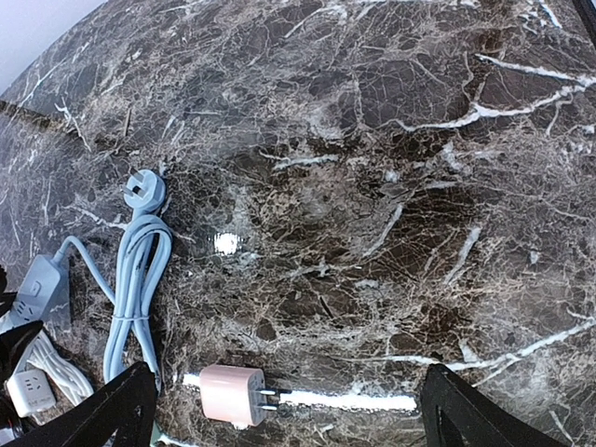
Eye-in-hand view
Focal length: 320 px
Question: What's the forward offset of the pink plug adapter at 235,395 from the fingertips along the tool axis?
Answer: 6.6 cm

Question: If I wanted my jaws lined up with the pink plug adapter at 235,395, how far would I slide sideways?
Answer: left: 3.9 cm

